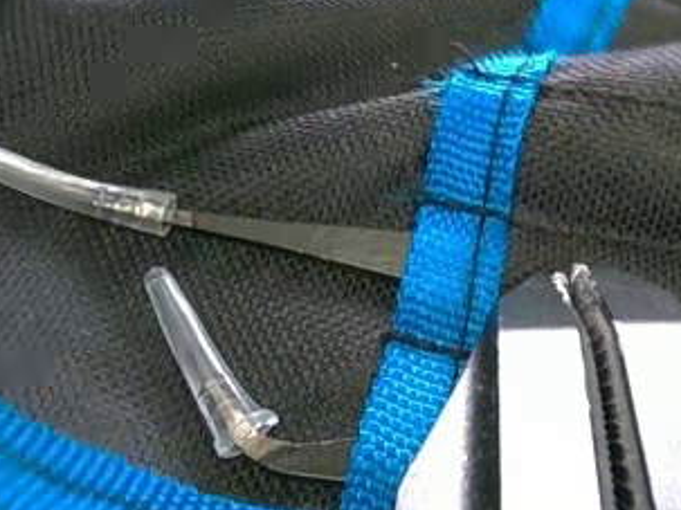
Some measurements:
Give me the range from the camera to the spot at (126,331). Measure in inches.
4.4 in.

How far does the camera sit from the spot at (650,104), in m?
0.106 m.

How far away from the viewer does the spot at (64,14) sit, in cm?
13.1 cm.

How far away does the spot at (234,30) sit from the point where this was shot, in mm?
127 mm.

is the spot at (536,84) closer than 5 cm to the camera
No.

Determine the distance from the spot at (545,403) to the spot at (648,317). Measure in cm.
1.5 cm.

